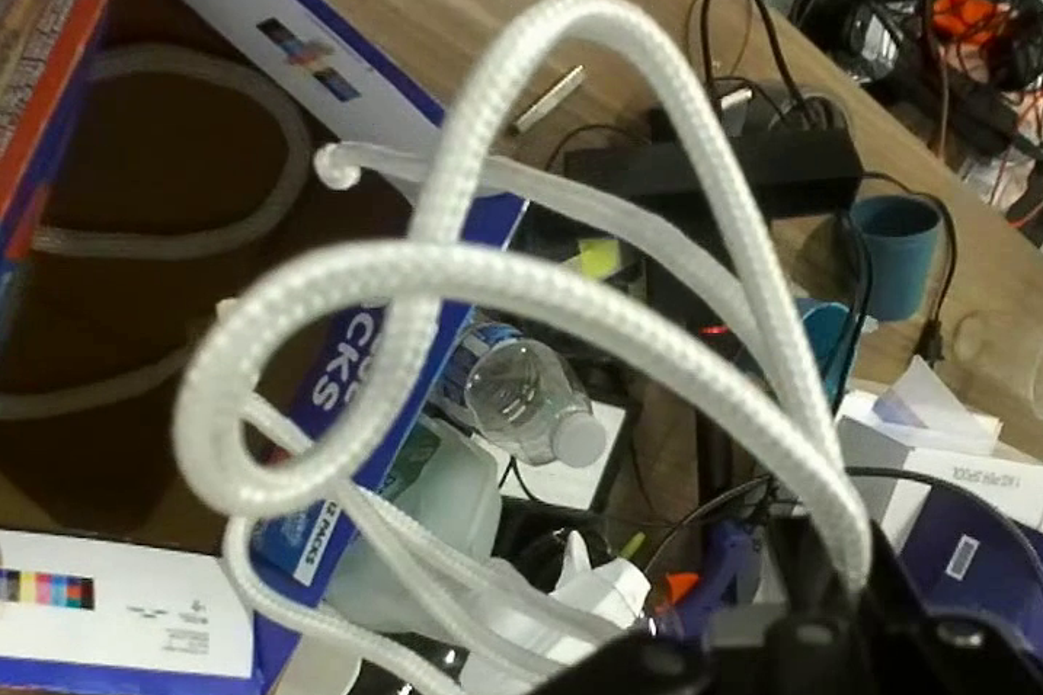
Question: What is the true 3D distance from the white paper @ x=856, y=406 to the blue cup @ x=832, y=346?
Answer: 8.4 centimeters

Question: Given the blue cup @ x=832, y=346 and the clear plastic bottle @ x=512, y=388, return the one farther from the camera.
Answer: the blue cup

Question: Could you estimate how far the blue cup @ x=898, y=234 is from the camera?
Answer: 85.7 centimeters

